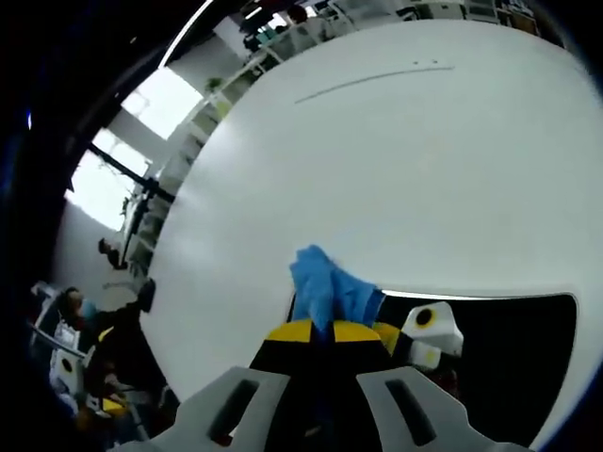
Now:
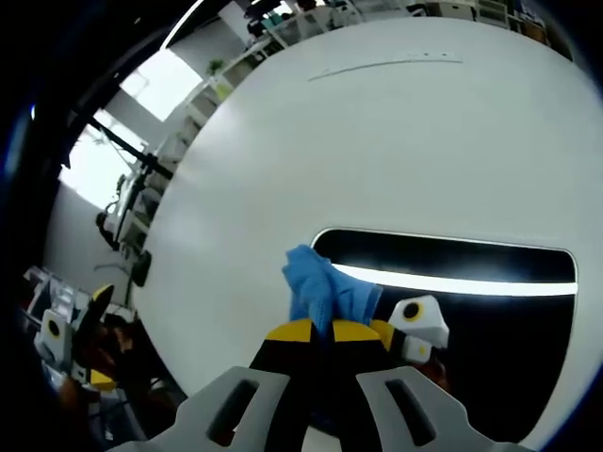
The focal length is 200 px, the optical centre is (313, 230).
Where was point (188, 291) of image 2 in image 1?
[192, 322]
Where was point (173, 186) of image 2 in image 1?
[177, 207]
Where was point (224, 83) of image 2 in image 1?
[224, 100]
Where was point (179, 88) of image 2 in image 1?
[180, 107]
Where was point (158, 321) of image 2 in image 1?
[165, 347]
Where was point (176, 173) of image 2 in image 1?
[179, 194]
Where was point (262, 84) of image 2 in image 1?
[258, 103]
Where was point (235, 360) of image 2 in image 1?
hidden
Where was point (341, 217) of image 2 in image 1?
hidden
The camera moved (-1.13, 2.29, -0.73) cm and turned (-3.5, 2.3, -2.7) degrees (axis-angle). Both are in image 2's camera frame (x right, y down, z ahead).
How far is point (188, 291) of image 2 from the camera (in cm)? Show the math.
In image 1: (192, 322)
Lens distortion: too large to triangulate
Estimated depth ≈ 23.0 cm
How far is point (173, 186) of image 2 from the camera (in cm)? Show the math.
In image 1: (177, 207)
Lens distortion: too large to triangulate
Estimated depth ≈ 45.2 cm
